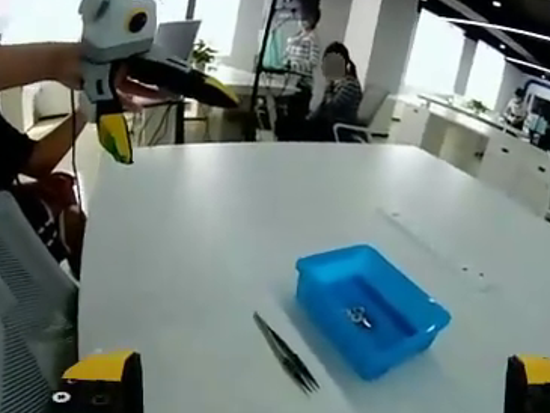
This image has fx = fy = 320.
Question: How far is it from the container at pixel [371, 305] over to the surface at [165, 333]?
Answer: 0.26 m

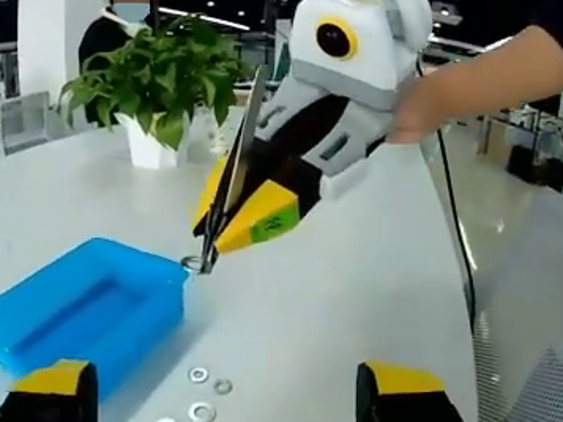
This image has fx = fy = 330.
Question: How far is it from the container at pixel [84, 312] over to the surface at [46, 65]?
Answer: 3.28 m

